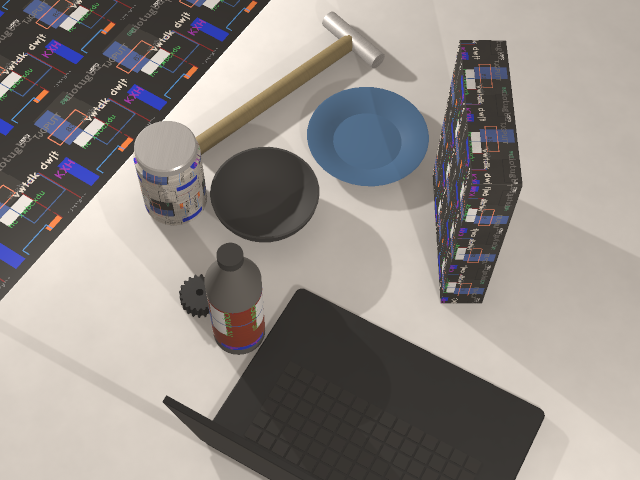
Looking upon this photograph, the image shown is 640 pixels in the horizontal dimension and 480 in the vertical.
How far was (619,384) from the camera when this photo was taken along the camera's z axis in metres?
1.277

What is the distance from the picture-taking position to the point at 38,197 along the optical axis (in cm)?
235.0

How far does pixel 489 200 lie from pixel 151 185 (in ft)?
1.449

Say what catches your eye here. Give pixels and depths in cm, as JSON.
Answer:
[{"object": "gear", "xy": [194, 296], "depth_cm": 130.6}, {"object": "bowl", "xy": [264, 194], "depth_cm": 140.5}]

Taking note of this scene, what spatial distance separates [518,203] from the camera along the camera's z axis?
1409 mm

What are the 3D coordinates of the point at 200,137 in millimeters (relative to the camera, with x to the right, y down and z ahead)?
(-167, -143, 1425)

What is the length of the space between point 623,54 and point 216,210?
67.6cm

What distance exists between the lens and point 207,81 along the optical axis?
4.946 feet

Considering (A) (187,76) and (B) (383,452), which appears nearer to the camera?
(B) (383,452)

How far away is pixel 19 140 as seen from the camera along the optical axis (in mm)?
2429

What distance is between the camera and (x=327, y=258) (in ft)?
4.465

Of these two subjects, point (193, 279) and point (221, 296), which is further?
point (193, 279)

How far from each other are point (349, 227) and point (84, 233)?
358 mm

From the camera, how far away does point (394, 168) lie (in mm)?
1423

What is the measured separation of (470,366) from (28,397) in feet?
1.808

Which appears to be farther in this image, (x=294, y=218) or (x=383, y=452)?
(x=294, y=218)

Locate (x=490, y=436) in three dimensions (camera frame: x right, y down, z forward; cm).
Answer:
(20.5, 23.7, 122.8)

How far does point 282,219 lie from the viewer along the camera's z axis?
138.6 cm
